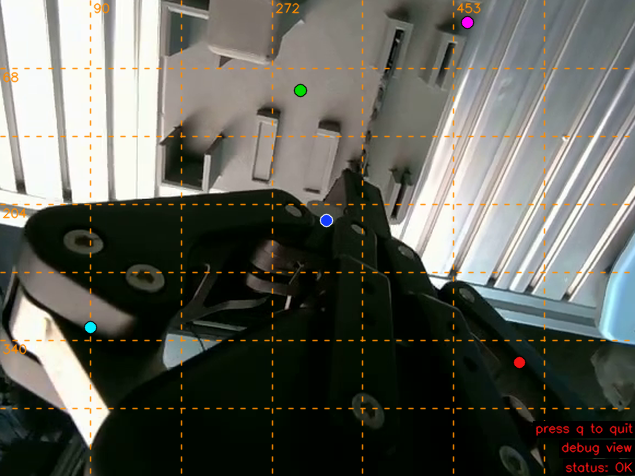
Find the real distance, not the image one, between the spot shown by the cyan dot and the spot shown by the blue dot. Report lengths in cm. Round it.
7 cm.

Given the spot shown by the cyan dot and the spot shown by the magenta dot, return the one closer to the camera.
The spot shown by the cyan dot.

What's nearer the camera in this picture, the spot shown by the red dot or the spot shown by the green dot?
The spot shown by the red dot.

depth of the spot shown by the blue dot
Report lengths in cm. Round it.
13 cm.

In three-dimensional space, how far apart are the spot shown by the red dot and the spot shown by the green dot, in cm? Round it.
26 cm.

